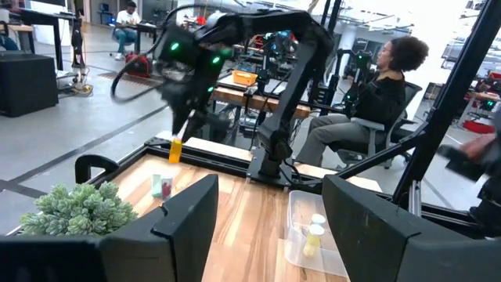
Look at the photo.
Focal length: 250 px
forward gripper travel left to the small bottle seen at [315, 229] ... 11.2 inches
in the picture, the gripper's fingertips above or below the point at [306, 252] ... above
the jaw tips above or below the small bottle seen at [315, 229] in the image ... above
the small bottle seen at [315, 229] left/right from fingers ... right by 4.1 inches
